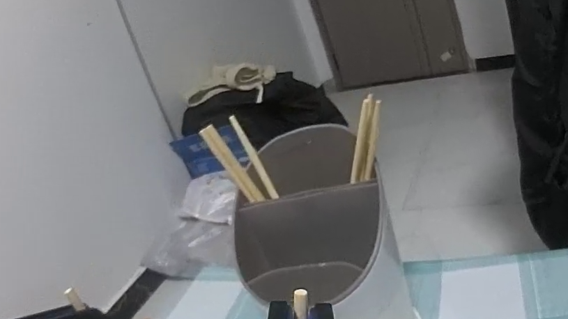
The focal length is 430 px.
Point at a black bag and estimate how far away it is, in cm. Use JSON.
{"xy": [292, 103], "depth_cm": 140.2}
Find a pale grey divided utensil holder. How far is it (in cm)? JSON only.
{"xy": [323, 238], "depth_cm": 30.3}
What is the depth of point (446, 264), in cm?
40.3
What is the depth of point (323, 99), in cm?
143.3
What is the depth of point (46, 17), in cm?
100.0
